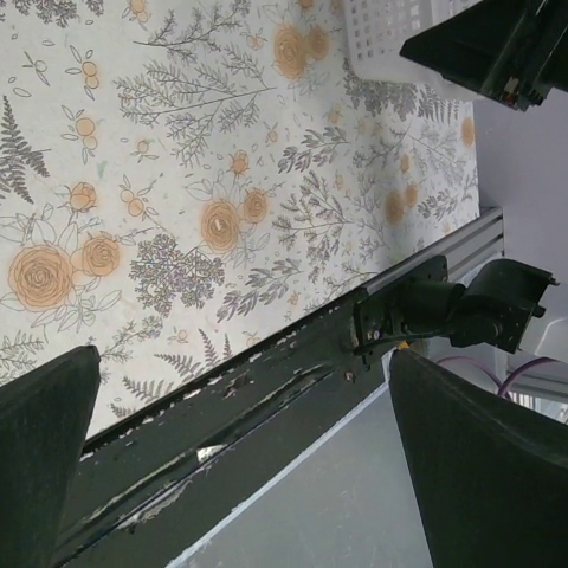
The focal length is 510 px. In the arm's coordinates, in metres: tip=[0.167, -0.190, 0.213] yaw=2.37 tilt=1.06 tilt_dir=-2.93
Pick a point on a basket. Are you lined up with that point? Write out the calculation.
Basket: at (376, 47)
Where the gripper would land if lowered straight down: (4, 306)
Error right in the image ≈ 0.331 m
Error up in the image ≈ 0.231 m
Image right, in the arm's axes = (cos(yaw), sin(yaw)) = (cos(2.37), sin(2.37)) = (-0.717, 0.697)
Image up, in the arm's axes = (-sin(yaw), cos(yaw)) = (-0.697, -0.717)
Move = error right × image right + error up × image up = 0.331 × (-0.717, 0.697) + 0.231 × (-0.697, -0.717) = (-0.398, 0.065) m
Goal = tip + move = (0.167, -0.190) + (-0.398, 0.065) = (-0.231, -0.125) m
Distance to move = √((-0.398)² + 0.065²) = 0.403 m
Lined up (within 0.02 m)? 0.403 ≥ 0.02, so no
